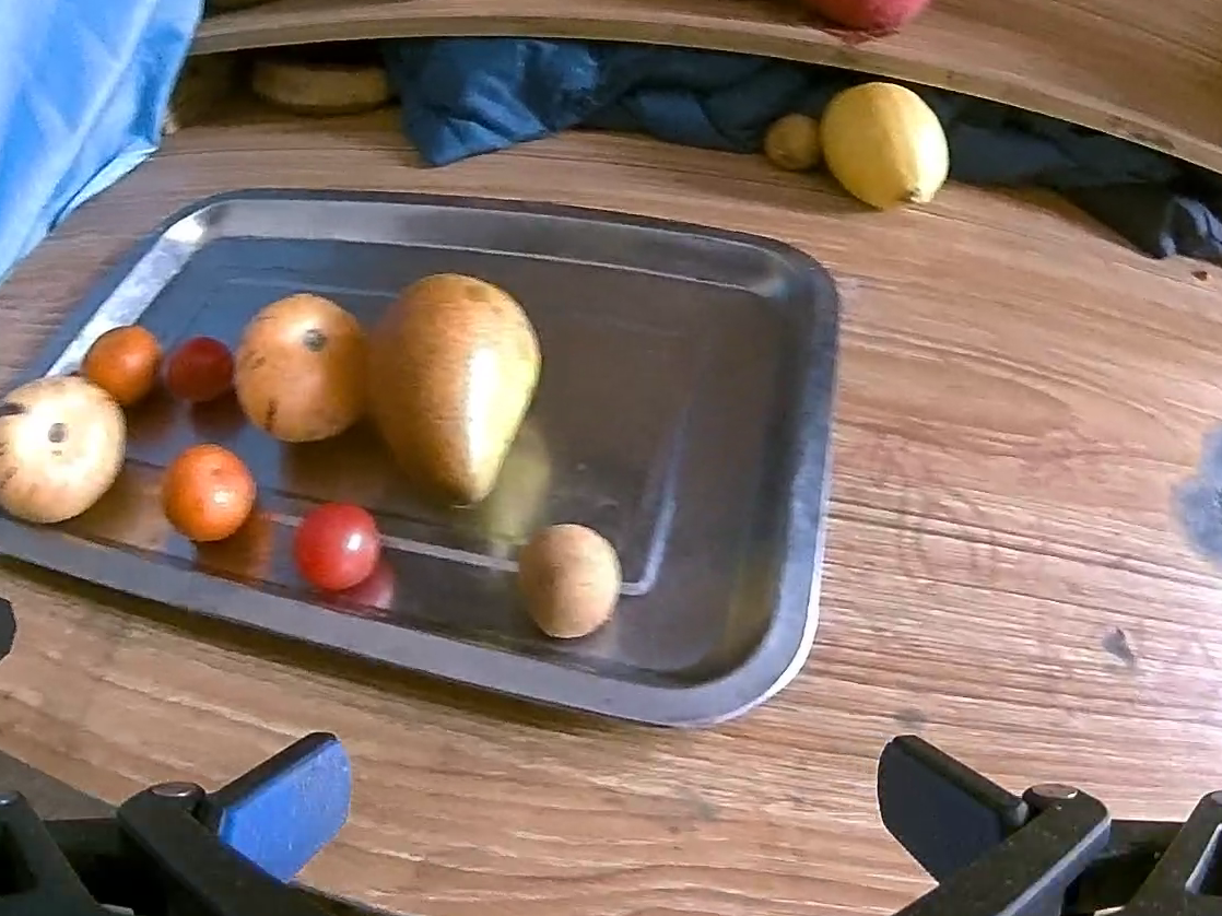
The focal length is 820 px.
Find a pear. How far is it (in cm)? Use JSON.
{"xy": [455, 357], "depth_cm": 21.7}
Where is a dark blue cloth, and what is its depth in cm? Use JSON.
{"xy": [473, 96], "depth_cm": 35.1}
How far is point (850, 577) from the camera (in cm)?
22.7
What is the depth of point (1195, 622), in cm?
21.4
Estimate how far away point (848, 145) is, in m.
0.315
